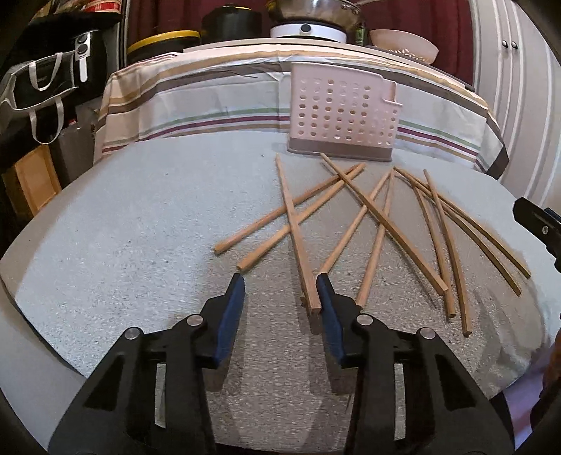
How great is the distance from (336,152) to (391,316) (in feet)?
0.89

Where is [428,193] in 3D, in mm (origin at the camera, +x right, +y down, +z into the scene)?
(188, -41, 226)

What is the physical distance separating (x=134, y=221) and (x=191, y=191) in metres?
0.07

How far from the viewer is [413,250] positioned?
0.14 meters

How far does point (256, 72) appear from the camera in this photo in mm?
418

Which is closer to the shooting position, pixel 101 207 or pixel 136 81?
pixel 101 207

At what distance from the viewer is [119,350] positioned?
5.3 centimetres

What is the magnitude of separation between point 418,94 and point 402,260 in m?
0.50

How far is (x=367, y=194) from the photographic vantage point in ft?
0.75

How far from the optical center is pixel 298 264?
143mm

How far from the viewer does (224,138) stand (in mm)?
379

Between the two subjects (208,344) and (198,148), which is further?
(198,148)

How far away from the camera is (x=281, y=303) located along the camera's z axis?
123 millimetres

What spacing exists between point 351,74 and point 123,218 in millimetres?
343

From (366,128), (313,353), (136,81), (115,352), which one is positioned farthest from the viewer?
(136,81)

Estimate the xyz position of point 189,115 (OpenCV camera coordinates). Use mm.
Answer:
(-247, -300, 495)

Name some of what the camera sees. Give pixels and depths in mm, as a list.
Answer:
- grey table (140, 228): 171 mm
- pink perforated utensil holder (342, 116): 285 mm

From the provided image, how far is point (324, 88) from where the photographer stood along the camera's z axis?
26.0cm
